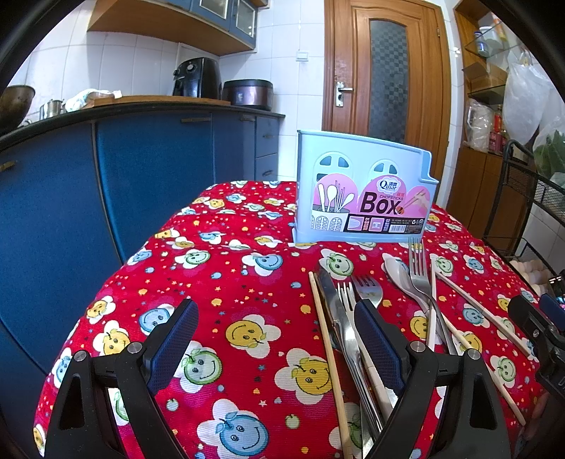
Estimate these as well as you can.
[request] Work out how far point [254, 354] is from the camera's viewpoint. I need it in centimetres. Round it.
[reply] Around 13 cm
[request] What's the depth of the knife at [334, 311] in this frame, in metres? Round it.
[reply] Around 0.16 m
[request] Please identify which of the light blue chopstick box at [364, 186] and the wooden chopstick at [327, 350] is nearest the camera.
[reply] The wooden chopstick
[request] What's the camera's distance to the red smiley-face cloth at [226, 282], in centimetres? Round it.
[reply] Around 19 cm
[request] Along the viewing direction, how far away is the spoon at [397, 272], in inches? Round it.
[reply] Around 8 in
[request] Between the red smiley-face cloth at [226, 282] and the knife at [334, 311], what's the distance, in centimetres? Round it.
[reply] Around 10 cm
